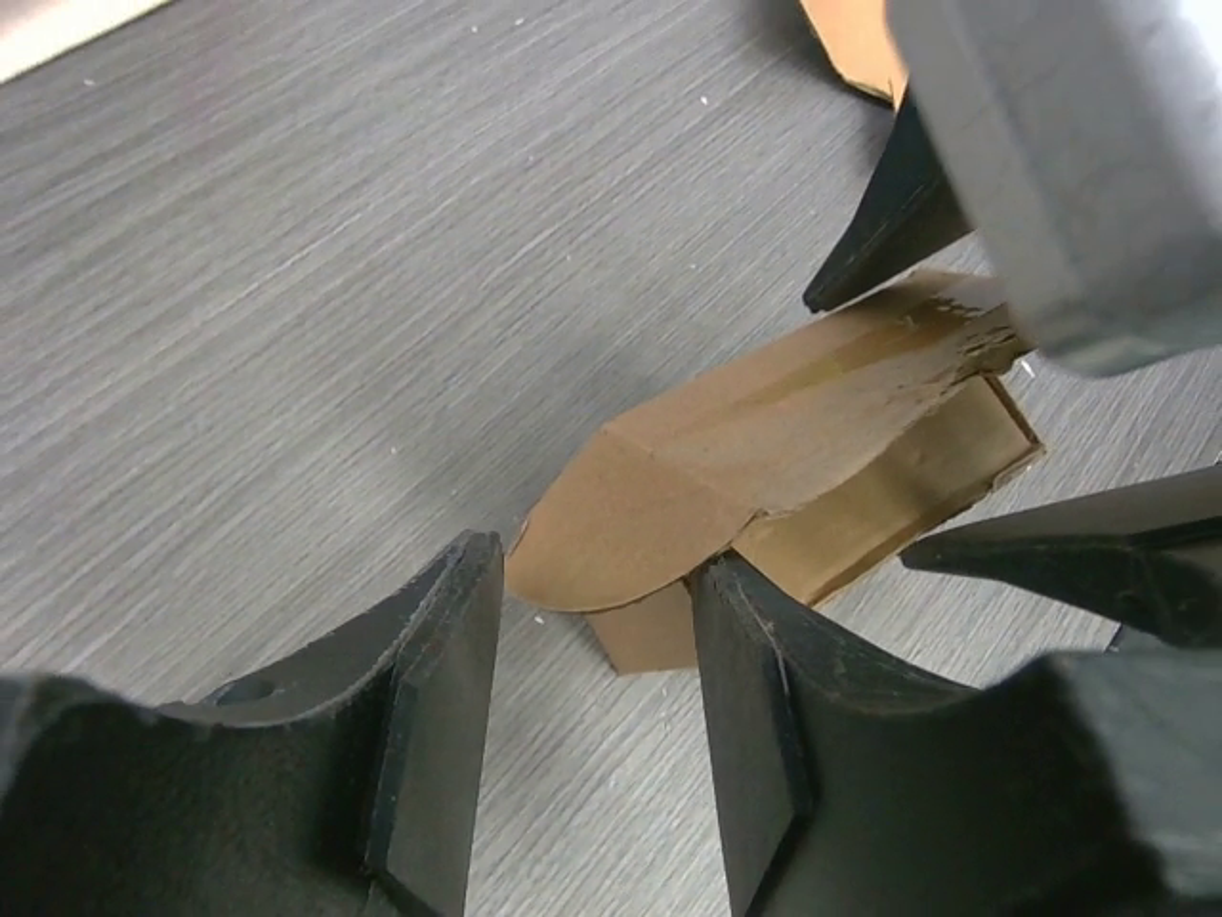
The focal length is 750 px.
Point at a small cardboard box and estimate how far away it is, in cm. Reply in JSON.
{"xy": [808, 457], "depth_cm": 14.6}
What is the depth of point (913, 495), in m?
0.19
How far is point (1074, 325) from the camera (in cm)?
5.5
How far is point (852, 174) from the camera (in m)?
0.35
